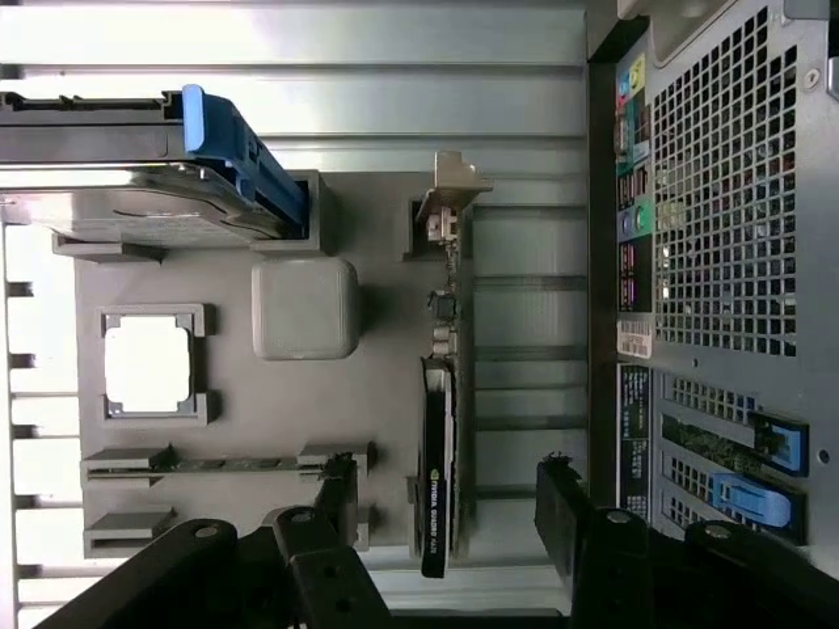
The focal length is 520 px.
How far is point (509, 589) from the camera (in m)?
0.296
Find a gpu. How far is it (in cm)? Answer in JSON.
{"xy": [435, 439], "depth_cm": 21.2}
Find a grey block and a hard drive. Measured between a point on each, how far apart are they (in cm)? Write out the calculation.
Grey block: at (304, 308), depth ≈ 14.4 cm
Hard drive: at (133, 172), depth ≈ 13.6 cm
Gap across the image ≈ 5.7 cm
Depth gap = 14.4 - 13.6 = 0.8 cm
Total distance = √(gap across the image² + depth gap²) = √(5.7² + 0.8²) = 5.8 cm
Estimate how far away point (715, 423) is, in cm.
20.7
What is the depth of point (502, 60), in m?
0.287
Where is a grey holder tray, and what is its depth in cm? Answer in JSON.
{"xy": [382, 329], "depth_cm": 28.6}
